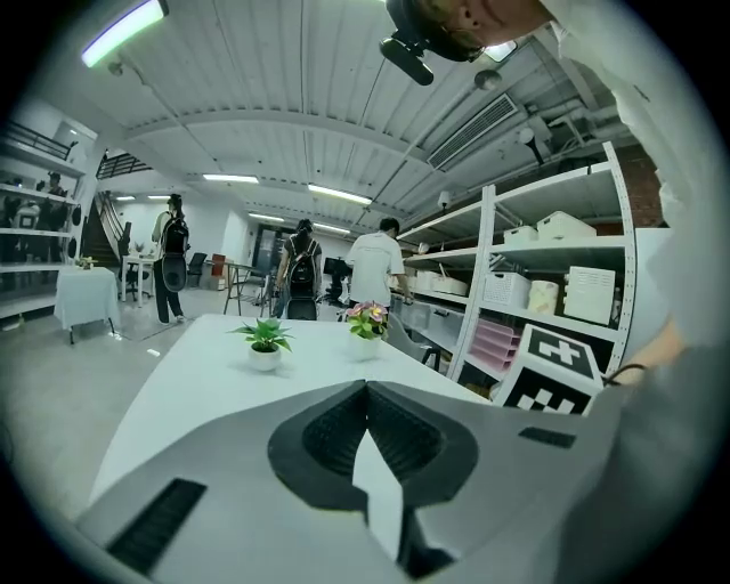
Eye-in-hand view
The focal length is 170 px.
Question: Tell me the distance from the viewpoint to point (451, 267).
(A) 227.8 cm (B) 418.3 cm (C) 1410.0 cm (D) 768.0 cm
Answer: A

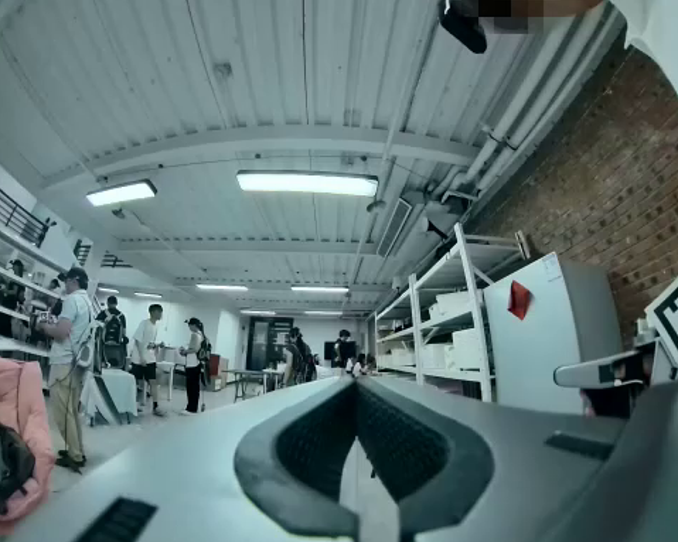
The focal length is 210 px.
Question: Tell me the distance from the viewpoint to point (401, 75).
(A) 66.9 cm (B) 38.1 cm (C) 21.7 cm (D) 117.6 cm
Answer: D

